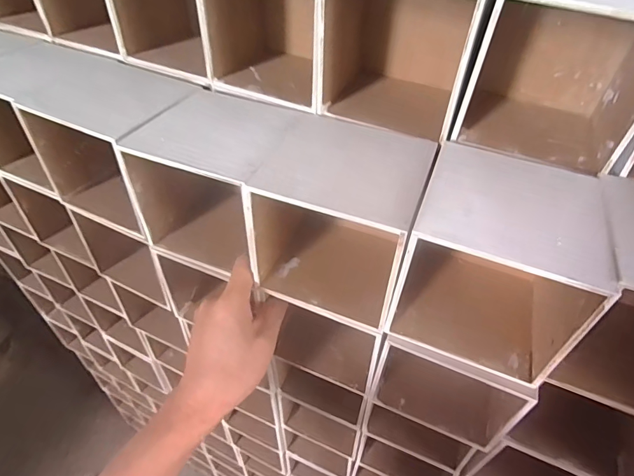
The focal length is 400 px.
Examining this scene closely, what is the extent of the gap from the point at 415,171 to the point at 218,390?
0.216 metres

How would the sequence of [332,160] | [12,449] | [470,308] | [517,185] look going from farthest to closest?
[12,449] > [470,308] > [332,160] > [517,185]

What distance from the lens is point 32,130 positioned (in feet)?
1.175

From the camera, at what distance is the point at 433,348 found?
305 mm

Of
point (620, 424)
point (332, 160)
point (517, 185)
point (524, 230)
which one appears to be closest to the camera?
point (524, 230)

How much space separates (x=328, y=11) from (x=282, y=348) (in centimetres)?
31.0

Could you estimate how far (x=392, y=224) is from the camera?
0.241m

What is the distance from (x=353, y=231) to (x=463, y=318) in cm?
12.2

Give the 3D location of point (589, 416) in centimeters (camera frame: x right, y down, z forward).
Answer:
(25.1, 16.3, 37.2)

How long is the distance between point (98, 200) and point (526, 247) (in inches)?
15.99

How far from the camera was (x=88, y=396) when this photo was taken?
1.629m

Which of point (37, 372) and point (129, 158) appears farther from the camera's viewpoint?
point (37, 372)

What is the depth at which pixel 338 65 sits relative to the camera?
0.347 metres

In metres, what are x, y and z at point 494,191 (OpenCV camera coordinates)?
(0.115, -0.030, 0.254)

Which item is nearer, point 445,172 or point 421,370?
point 445,172

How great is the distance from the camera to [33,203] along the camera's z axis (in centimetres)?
50.0

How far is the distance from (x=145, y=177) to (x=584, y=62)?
1.240 ft

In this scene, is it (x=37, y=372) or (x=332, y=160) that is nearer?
(x=332, y=160)

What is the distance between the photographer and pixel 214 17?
0.342 m

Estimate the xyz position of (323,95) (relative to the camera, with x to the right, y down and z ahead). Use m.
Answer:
(0.006, -0.119, 0.325)

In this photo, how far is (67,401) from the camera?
1584 mm

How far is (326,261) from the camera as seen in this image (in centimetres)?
36.0

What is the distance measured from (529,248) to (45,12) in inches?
20.86
